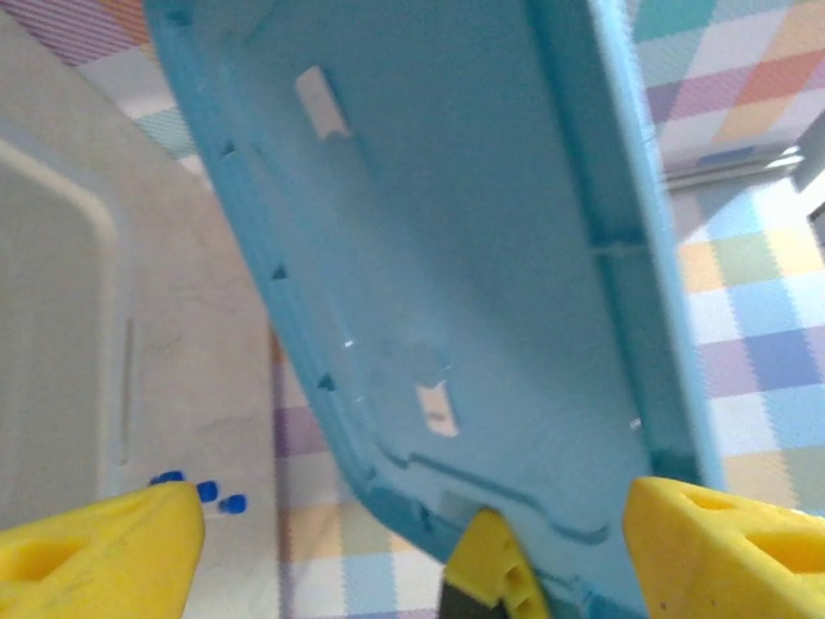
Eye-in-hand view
As the image shows it, is the blue lid at (433, 170) left or right of the white tub at (65, 325)?
Answer:
right
quick one: in the image, would the white tub at (65, 325) go down or up to get to the blue lid at (433, 170)?
Answer:
up
depth relative to the camera, the white tub at (65, 325) vs the blue lid at (433, 170): farther or closer?
Answer:
farther
